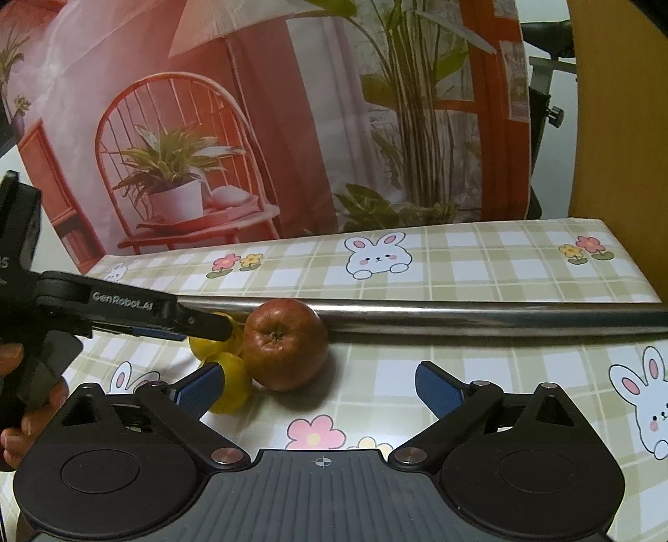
the point at (x=449, y=434) distance from viewpoint (mm):
65
distance between the point at (x=190, y=304) and the point at (x=449, y=434) (mm):
305
camera depth of the point at (x=285, y=196) (mm):
594
farther-by the point at (x=256, y=249) vs the point at (x=367, y=291) (mm):
123
closer to camera (the point at (x=199, y=93) vs the point at (x=589, y=344)):
point at (x=589, y=344)
real distance the point at (x=367, y=291) to the point at (x=256, y=249) (mm):
193
distance camera to the point at (x=190, y=304) (mm):
315
direct distance the point at (x=589, y=344)–the point at (x=199, y=93) (mm):
664
